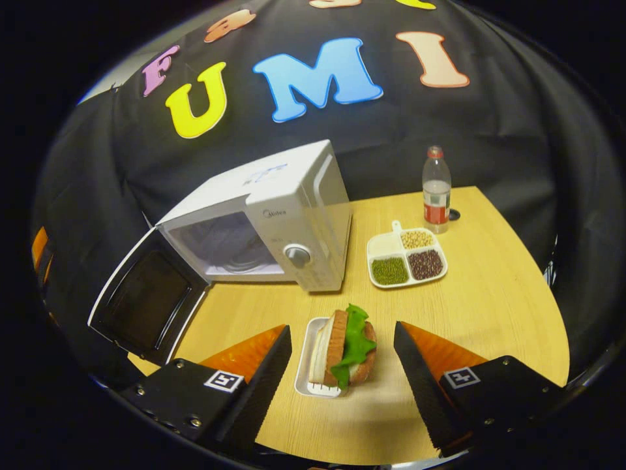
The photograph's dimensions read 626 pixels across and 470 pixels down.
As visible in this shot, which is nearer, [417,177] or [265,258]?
[265,258]

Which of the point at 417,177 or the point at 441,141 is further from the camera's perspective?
the point at 417,177

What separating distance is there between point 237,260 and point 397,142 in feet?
1.95

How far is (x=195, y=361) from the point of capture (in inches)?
13.86

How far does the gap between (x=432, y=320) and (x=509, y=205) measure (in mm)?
627

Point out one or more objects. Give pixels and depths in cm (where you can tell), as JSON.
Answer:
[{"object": "wooden table", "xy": [495, 294], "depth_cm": 24.0}, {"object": "water bottle", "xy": [436, 190]}, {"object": "white microwave", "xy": [273, 222], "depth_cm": 29.8}, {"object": "small white tray", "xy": [303, 370], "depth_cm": 26.2}, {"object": "sandwich", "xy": [345, 346], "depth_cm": 19.5}]

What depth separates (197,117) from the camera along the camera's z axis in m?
0.55

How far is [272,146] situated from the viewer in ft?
2.02

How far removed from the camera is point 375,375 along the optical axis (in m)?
0.23

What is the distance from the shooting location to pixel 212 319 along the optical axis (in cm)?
45.9

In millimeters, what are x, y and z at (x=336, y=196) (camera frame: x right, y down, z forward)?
(49, -95, 439)

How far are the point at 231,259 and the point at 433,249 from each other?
0.50m

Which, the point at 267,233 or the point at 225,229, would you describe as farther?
the point at 225,229

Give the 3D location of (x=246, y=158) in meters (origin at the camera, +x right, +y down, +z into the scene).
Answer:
(-0.238, -0.298, 0.651)

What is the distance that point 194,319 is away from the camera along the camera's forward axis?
1.570 ft

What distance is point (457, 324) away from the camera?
239mm

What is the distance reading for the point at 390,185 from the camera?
2.031 feet

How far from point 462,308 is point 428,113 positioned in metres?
0.58
